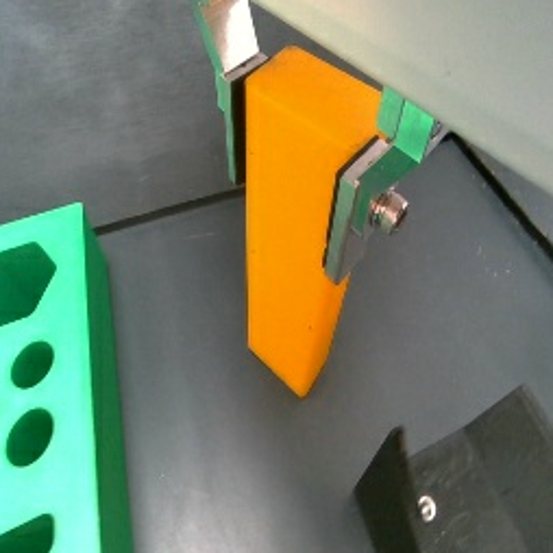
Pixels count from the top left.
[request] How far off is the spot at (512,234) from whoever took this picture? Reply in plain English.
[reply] Its depth is about 30.8 cm.
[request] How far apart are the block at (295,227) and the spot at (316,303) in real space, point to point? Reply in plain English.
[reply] They're about 3.3 cm apart.
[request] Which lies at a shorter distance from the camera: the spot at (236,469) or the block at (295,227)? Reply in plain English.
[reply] the block at (295,227)
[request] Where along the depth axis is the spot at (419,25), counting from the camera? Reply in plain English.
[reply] Maybe 6.4 cm.
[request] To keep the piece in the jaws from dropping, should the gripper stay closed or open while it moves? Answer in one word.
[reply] Closed
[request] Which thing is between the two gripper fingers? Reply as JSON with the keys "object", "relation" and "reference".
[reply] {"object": "orange block", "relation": "between", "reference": "gripper fingers"}
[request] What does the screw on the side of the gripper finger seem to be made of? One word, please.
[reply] Metal
